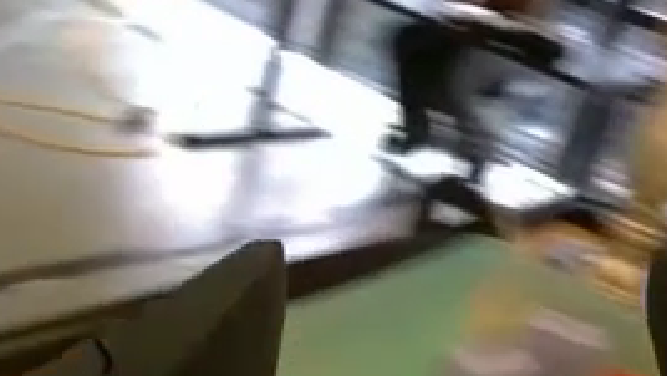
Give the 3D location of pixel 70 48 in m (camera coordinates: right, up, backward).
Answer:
(-1.175, 0.631, -3.670)

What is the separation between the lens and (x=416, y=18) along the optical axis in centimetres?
228.4

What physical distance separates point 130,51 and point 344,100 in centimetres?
105.3

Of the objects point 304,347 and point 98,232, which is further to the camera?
point 98,232

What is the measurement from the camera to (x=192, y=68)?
3875 mm

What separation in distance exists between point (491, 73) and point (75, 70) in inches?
68.42

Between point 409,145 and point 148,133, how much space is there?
3.466ft

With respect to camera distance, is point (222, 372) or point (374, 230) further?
point (374, 230)

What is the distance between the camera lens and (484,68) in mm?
3087

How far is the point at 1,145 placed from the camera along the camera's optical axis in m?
2.633

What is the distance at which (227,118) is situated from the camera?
3393 millimetres

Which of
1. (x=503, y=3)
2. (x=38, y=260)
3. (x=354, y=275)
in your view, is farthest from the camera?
(x=503, y=3)

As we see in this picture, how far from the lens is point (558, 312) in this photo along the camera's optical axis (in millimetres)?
472

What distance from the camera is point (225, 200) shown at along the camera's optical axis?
2703mm

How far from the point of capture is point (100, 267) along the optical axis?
2.138 meters

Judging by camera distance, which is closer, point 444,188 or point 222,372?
point 222,372

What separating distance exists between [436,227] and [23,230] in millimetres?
1801

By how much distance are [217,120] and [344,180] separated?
60.3 cm

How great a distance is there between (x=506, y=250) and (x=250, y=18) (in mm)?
4341

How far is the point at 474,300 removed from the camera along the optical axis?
513mm

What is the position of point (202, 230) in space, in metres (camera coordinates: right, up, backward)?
(-0.390, -0.124, -2.479)

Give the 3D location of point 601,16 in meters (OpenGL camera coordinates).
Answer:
(1.207, 0.774, -3.515)

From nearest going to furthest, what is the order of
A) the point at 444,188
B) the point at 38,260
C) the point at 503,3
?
1. the point at 444,188
2. the point at 38,260
3. the point at 503,3
